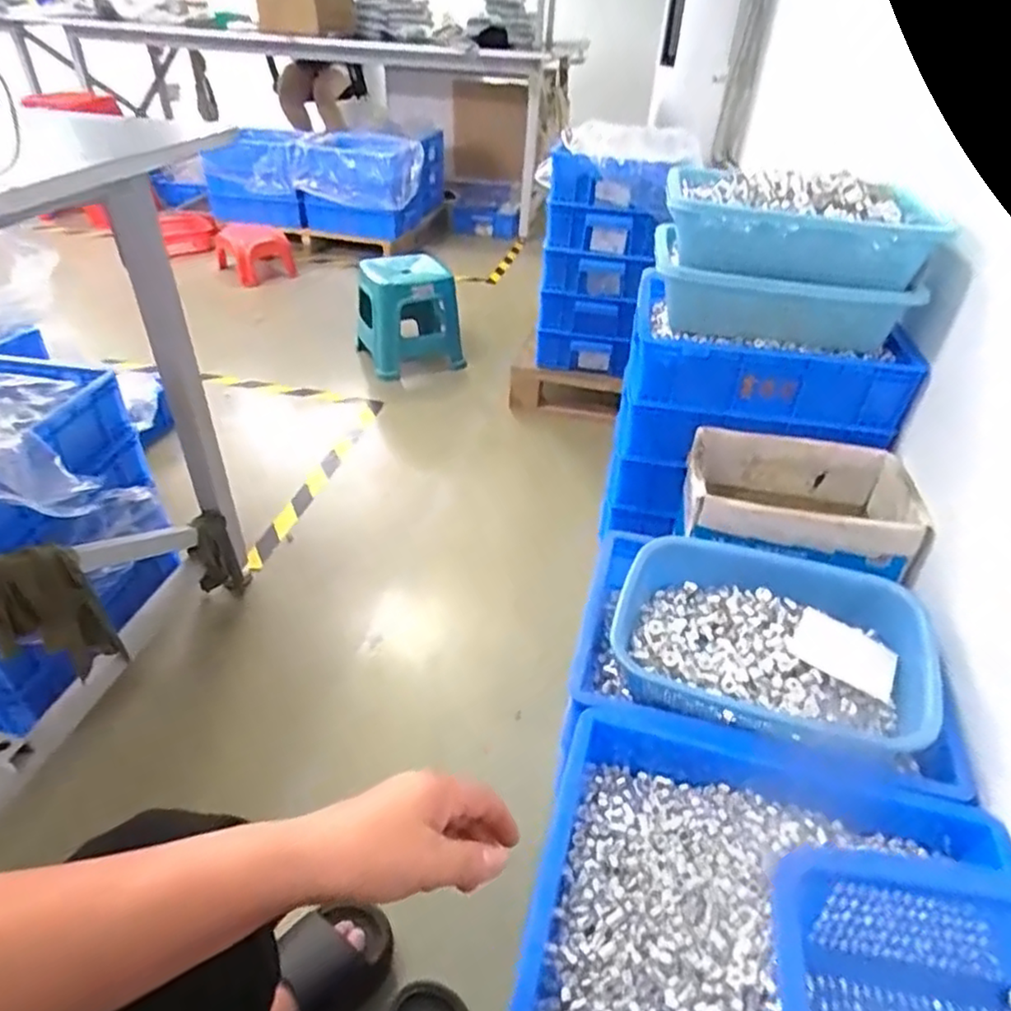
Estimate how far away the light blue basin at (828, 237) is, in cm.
97.6
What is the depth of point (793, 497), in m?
0.93
